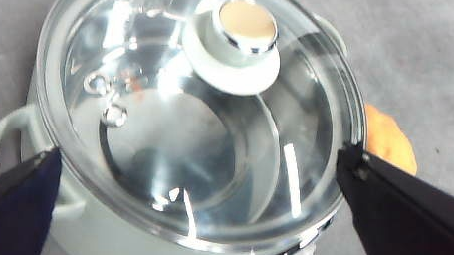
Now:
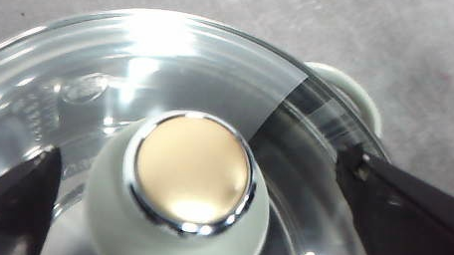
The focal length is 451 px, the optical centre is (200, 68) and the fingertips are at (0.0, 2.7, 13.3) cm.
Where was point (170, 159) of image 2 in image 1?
[237, 21]
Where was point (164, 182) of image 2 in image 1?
[234, 30]
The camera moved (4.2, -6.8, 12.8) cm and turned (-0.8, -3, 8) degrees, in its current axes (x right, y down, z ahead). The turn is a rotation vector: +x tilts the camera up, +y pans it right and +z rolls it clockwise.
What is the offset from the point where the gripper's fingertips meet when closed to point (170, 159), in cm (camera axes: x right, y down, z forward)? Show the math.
In image 1: (237, 21)
Lens distortion: small
With the camera's turn undone = (237, 21) rotated by (0.8, 3, -8) degrees = (253, 8)
Parallax in y = 8 - 159 = -151 px
Pixels from centre = 8 - 68 = -60 px
Depth = (focal length · move down - pixels from centre · move ahead) / parallax = (451 · (-6.8) - (-60) · 12.8) / (-151) = (-3066.8 - (-768)) / (-151) = -2298.8 / (-151) = 15.2 cm
Right of the camera = (x - centre x) · depth / focal length = (170 - 200) · 15.2 / 451 = -1.0 cm
Down from the camera = (y - centre y) · depth / focal length = (159 - 68) · 15.2 / 451 = 3.1 cm
Offset = (right, down, depth) - fingertips = (-1.0, 3.1, 15.2) - (0.0, 2.7, 13.3) = (-1.0, 0.4, 1.9) cm
Between the fingers? no
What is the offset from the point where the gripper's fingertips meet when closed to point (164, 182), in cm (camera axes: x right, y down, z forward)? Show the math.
In image 1: (234, 30)
Lens distortion: small
With the camera's turn undone = (234, 30) rotated by (0.8, 3, -8) degrees = (252, 17)
Parallax in y = 17 - 182 = -165 px
Pixels from centre = 17 - 68 = -51 px
Depth = (focal length · move down - pixels from centre · move ahead) / parallax = (451 · (-6.8) - (-51) · 12.8) / (-165) = (-3066.8 - (-652.8)) / (-165) = -2414 / (-165) = 14.6 cm
Right of the camera = (x - centre x) · depth / focal length = (164 - 200) · 14.6 / 451 = -1.2 cm
Down from the camera = (y - centre y) · depth / focal length = (182 - 68) · 14.6 / 451 = 3.7 cm
Offset = (right, down, depth) - fingertips = (-1.2, 3.7, 14.6) - (0.0, 2.7, 13.3) = (-1.2, 1.0, 1.3) cm
Between the fingers? maybe
